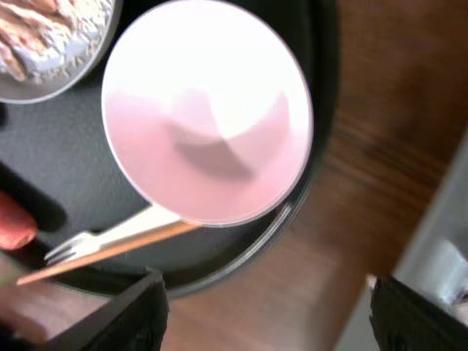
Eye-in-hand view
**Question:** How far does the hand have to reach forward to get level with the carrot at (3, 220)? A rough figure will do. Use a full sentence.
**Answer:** Ignoring sideways offset, the carrot at (3, 220) is ahead of the fingertips along the tool axis by 14 cm.

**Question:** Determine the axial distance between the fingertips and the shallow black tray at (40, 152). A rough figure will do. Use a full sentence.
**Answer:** Along where the gripper points, the separation between its tips and the shallow black tray at (40, 152) is 17 cm.

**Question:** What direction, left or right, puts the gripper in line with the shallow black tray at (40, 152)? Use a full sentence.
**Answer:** The shallow black tray at (40, 152) is positioned to the gripper's left.

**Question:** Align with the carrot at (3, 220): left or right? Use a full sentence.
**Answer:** Aligning the TCP with the carrot at (3, 220) requires a shift to the left.

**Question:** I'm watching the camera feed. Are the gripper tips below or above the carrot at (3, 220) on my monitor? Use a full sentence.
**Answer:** In the photo, the gripper tips are below the carrot at (3, 220).

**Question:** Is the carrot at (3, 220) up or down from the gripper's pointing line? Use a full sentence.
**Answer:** In the tool frame, the vertical direction toward the carrot at (3, 220) is down.

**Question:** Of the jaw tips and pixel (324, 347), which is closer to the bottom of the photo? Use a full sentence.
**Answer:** Pixel (324, 347) is nearer the bottom of the photo than the jaw tips.

